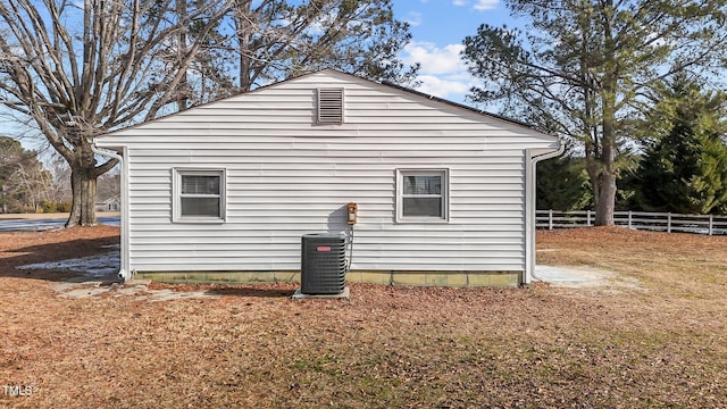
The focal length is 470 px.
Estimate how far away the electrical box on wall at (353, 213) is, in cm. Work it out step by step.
Edge pixels: (352, 202), (352, 225)
Physical size ≈ 37.9 cm
Apparent size = 225 - 202 = 23 px
Distance = focal length * physical size / apparent size = 470 * 37.9 / 23 = 774.5 cm
